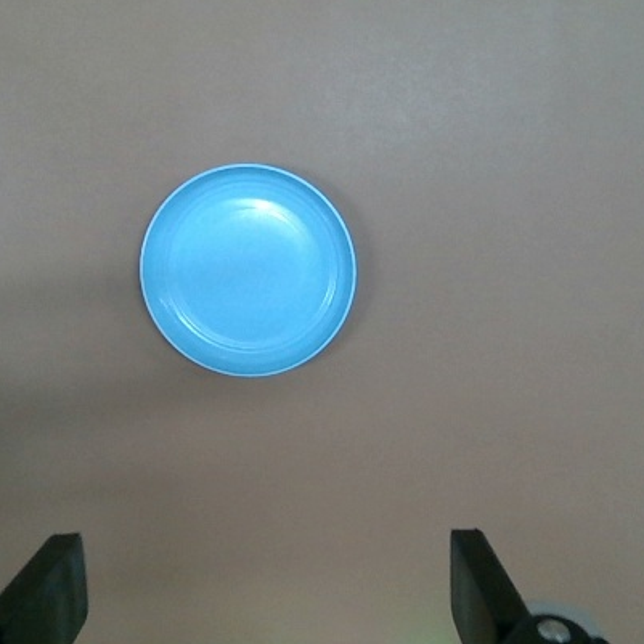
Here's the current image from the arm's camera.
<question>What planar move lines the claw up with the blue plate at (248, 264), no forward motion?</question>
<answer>left by 4.4 cm, then up by 5.7 cm</answer>
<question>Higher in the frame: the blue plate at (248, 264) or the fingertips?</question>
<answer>the blue plate at (248, 264)</answer>
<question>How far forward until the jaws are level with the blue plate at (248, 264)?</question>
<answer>43.3 cm</answer>
